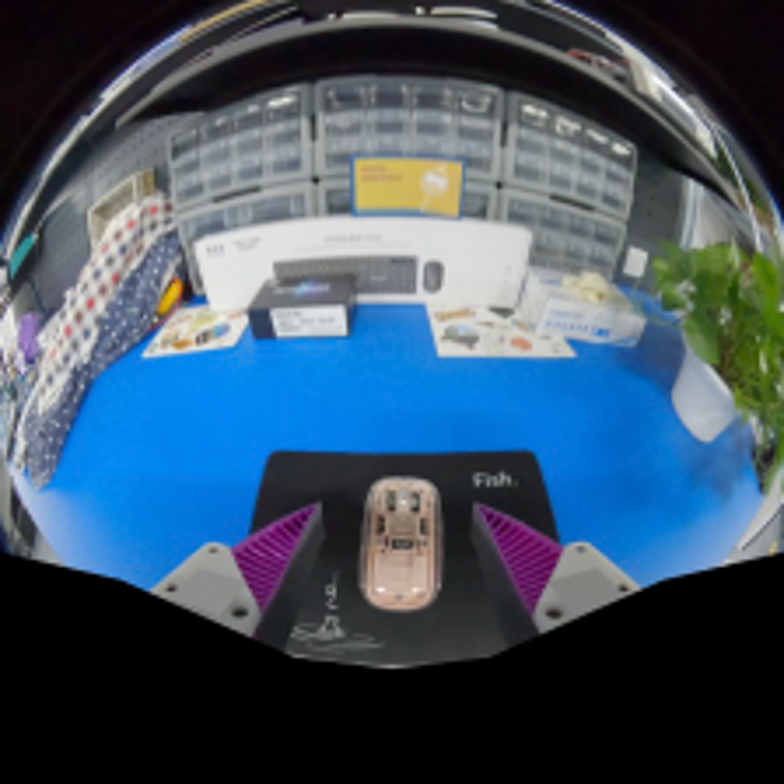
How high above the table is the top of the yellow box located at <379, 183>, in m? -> ~0.228 meters.
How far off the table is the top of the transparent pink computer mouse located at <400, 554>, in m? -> ~0.028 meters.
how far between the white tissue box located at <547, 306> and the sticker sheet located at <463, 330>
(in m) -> ~0.132 meters.
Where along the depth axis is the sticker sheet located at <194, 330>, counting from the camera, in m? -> ~0.441 meters.
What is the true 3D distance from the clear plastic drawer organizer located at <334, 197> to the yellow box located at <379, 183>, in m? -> ~0.103 meters.
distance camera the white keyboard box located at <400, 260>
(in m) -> ~0.427 meters.
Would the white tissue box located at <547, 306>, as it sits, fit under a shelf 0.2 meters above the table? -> Yes.
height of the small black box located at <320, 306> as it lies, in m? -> ~0.056 meters.
